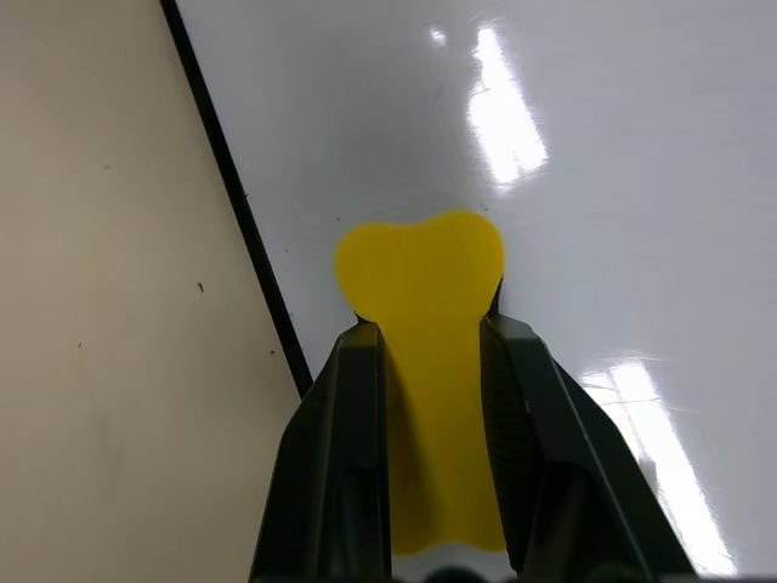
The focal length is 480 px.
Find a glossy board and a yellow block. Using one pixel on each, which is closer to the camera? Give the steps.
Glossy board: at (390, 109), depth ≈ 13.0 cm
Yellow block: at (421, 279), depth ≈ 9.3 cm
Depths: 9.3 < 13.0
Closer to the camera: yellow block
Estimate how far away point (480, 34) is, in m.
0.127
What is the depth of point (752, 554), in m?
0.111
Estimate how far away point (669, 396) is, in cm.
11.6
